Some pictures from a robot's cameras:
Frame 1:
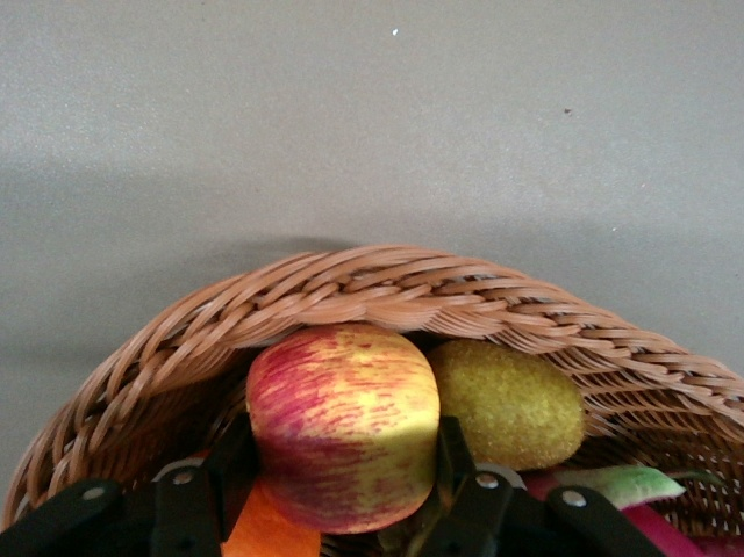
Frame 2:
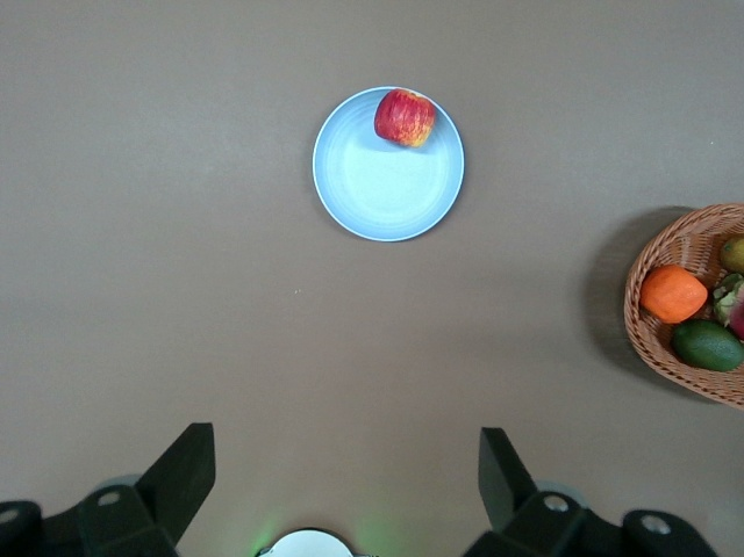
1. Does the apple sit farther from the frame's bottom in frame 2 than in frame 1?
yes
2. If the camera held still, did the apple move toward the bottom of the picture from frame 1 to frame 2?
no
